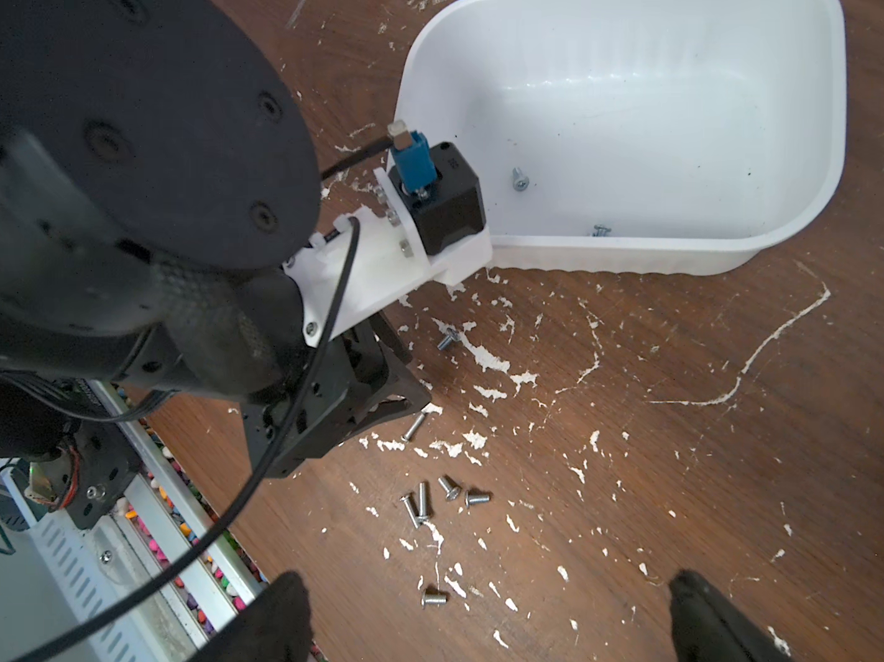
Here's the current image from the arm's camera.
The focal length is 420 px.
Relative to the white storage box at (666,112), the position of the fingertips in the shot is lower.
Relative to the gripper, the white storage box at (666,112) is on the right.
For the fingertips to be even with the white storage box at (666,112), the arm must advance 26.9 cm.
